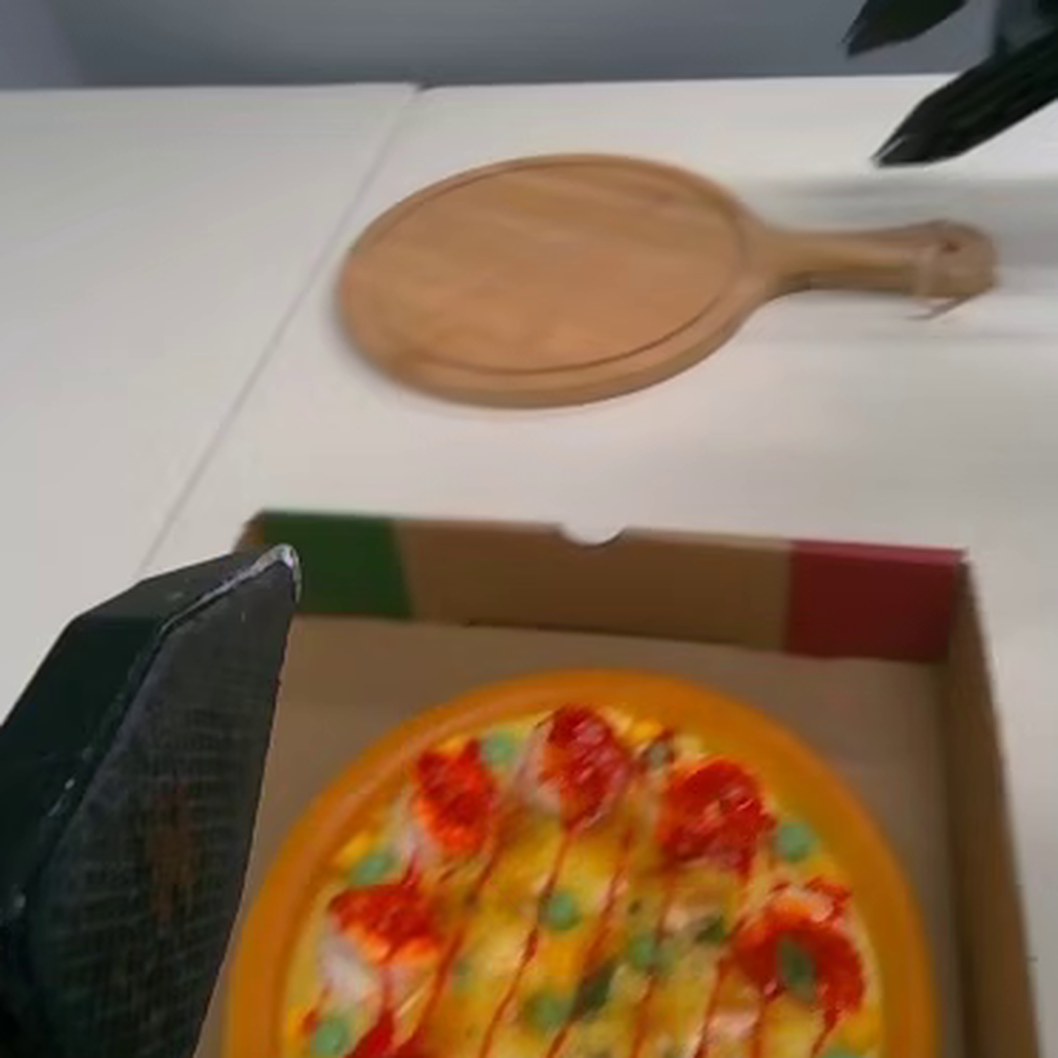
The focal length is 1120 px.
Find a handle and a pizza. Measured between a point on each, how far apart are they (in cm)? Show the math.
Handle: pixel (939, 260), depth: about 47.7 cm
Pizza: pixel (578, 942), depth: about 26.3 cm
Difference across the image: about 25.5 cm
Depth difference = 47.7 - 26.3 = 21.4 cm
Straight-line distance = sqrt(difference across the image^2 + depth difference^2) = sqrt(25.5^2 + 21.4^2) = 33.3 cm
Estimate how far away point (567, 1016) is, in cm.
25.1
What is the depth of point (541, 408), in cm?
44.6
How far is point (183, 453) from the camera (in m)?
0.44
